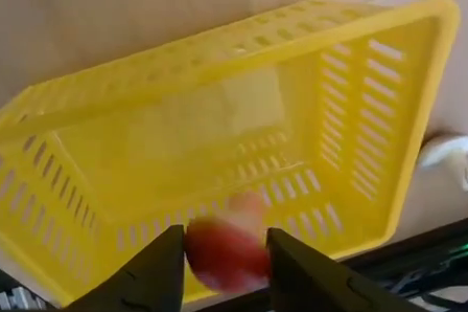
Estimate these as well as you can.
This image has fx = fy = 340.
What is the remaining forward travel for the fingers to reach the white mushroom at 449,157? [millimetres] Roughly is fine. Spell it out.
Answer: ninety millimetres
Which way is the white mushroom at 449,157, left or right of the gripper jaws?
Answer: right
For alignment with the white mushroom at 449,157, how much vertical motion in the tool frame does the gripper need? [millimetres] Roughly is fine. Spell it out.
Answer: up one millimetre
